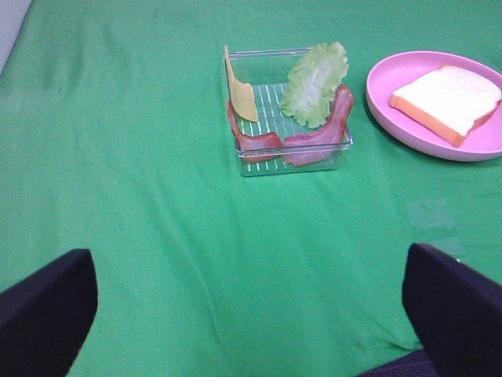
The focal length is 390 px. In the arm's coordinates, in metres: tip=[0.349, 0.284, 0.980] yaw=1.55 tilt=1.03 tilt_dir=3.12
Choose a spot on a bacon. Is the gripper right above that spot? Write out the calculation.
Bacon: pixel (330, 133)
Going straight down, the gripper lands: below the picture
Offset right in the picture ≈ 0.108 m
Offset up in the picture ≈ 0.285 m
Picture right, in the arm's axes = (cos(yaw), sin(yaw)) = (cos(1.55), sin(1.55)) = (0.021, 1.000)
Picture up, in the arm's axes = (-sin(yaw), cos(yaw)) = (-1.000, 0.021)
Move = offset right × picture right + offset up × picture up = 0.108 × (0.021, 1.000) + 0.285 × (-1.000, 0.021) = (-0.283, 0.114) m
New position = tip + move = (0.349, 0.284) + (-0.283, 0.114) = (0.066, 0.398) m
Length of the move = √((-0.283)² + 0.114²) = 0.305 m
Lined up (within 0.02 m)? 0.305 ≥ 0.02, so no
